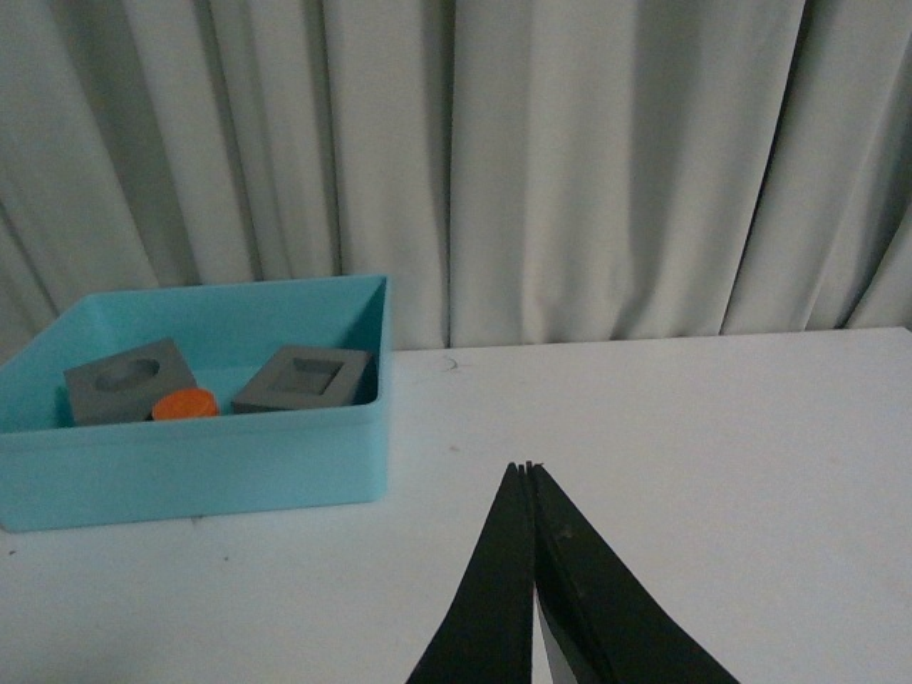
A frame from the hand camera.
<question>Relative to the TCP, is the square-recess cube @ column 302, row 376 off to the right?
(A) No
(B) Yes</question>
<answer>(A) No</answer>
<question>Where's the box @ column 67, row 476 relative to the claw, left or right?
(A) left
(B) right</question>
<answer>(A) left</answer>
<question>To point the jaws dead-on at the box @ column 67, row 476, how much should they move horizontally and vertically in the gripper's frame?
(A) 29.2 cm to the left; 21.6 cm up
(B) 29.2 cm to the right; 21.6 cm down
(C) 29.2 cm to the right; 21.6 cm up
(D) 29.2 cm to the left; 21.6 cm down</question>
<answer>(D) 29.2 cm to the left; 21.6 cm down</answer>
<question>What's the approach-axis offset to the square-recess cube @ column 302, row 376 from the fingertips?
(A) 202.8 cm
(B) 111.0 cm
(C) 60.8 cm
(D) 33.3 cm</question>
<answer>(D) 33.3 cm</answer>
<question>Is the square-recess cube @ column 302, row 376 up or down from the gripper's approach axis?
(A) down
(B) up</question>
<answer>(A) down</answer>
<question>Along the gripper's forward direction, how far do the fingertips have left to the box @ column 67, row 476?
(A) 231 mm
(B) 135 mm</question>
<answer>(A) 231 mm</answer>
